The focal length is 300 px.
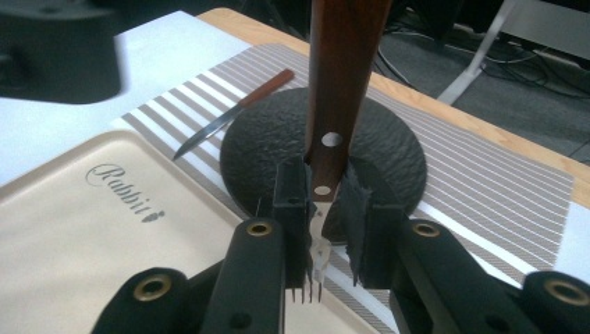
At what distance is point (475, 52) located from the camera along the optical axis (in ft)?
5.604

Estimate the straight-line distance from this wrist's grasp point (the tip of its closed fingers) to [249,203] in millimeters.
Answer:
166

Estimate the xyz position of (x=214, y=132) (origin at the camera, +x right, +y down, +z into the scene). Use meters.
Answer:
(-0.092, -0.039, 0.351)

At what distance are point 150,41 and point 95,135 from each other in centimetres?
23.1

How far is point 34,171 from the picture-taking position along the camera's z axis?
296mm

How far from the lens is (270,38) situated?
0.531 metres

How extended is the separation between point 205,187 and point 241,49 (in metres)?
0.267

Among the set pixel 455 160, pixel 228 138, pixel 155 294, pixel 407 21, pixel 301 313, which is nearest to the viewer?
pixel 155 294

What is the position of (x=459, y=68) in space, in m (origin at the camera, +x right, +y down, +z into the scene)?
(0.875, -0.518, 1.591)

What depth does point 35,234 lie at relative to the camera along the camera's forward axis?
26.3 centimetres

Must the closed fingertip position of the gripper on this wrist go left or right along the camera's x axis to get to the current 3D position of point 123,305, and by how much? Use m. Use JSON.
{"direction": "left", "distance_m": 0.038}

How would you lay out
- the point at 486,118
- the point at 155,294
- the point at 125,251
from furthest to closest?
the point at 486,118 → the point at 125,251 → the point at 155,294

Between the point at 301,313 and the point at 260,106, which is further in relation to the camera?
the point at 260,106

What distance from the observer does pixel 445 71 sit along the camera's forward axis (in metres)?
1.578

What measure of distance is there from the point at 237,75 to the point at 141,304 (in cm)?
40.8

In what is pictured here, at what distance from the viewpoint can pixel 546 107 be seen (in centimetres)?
140.7

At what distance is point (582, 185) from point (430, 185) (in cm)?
19.1

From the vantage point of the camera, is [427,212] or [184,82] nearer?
[427,212]

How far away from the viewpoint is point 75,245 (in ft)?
0.845

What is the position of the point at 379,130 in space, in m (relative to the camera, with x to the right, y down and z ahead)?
(0.095, -0.041, 0.341)

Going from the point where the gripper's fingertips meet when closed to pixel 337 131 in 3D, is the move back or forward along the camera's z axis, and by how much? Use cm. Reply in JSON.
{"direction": "back", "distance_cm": 3.6}

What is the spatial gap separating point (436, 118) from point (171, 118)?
33.8 centimetres

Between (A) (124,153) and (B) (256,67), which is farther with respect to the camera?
(B) (256,67)

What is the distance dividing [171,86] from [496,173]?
41.0 centimetres

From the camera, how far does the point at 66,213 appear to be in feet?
0.908

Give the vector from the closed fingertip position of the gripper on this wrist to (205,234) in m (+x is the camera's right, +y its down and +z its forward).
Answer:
(-0.088, 0.053, 0.155)

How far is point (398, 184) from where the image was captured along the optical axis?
294 millimetres
